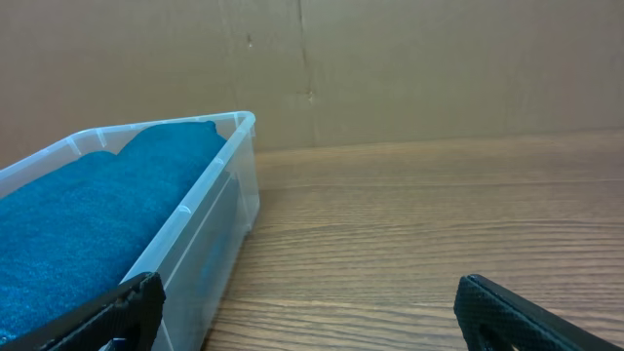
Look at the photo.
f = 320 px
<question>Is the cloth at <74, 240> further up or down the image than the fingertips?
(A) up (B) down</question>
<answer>(A) up</answer>
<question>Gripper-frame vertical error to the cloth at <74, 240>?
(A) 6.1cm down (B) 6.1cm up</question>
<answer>(A) 6.1cm down</answer>
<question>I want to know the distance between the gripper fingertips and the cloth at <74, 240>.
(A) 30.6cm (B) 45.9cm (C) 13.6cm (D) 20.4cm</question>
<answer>(D) 20.4cm</answer>
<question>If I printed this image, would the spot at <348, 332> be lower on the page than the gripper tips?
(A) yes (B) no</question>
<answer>(A) yes</answer>
